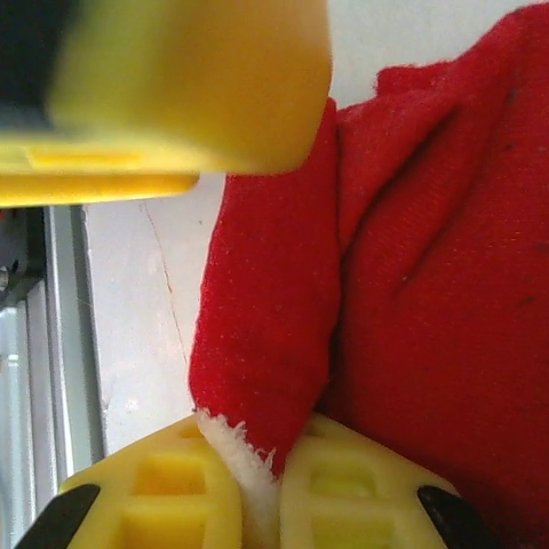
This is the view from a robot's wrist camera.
Tell me the horizontal and vertical moves to align the end effector with the red sock at (461, 286). Give it in centimetres. Round it. Return JSON. Use signs: + is right and down.

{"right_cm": 3, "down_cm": -4}

Give the depth of the red sock at (461, 286) relative to the camera. Give it in centimetres. Round it. Return JSON.

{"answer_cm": 7}

